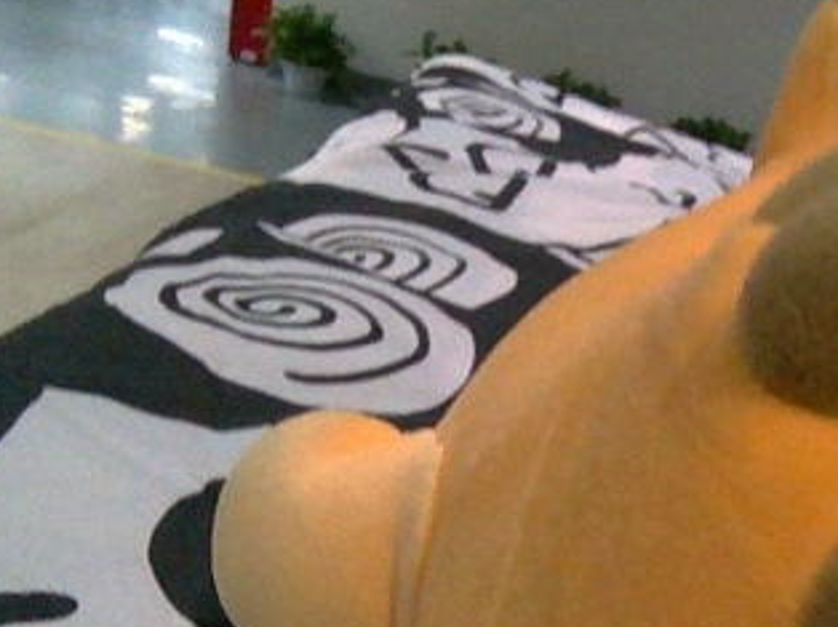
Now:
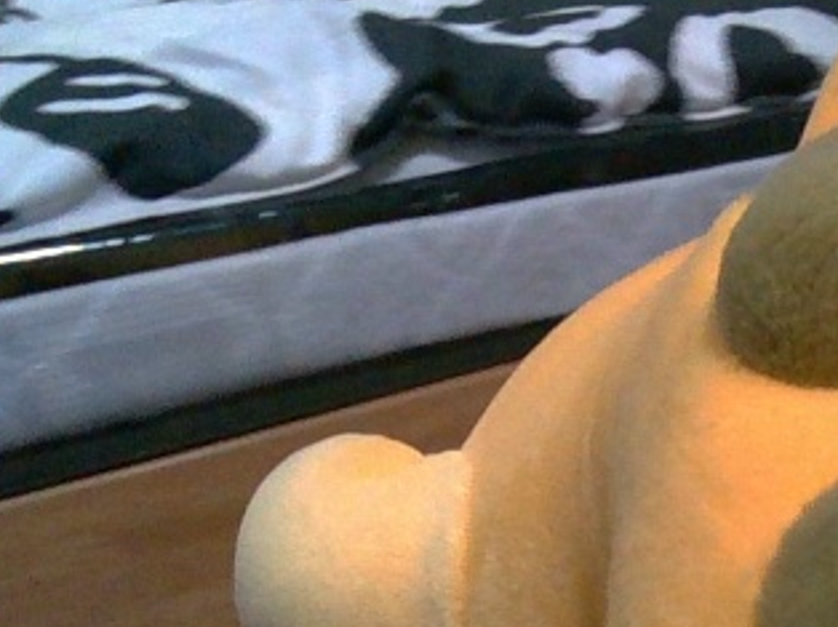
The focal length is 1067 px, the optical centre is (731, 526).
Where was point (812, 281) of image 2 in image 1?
moved
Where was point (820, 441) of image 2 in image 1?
moved
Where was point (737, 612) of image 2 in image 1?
moved
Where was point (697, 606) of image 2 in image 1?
moved
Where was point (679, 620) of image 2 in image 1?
moved
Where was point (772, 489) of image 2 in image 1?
moved
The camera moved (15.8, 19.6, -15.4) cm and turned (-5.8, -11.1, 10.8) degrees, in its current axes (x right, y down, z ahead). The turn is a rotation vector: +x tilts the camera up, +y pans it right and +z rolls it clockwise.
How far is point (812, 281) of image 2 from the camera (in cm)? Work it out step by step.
In image 1: it moved, so can't triangulate
Estimated depth ≈ 6.4 cm
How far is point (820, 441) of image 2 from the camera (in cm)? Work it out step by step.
In image 1: it moved, so can't triangulate
Estimated depth ≈ 6.2 cm
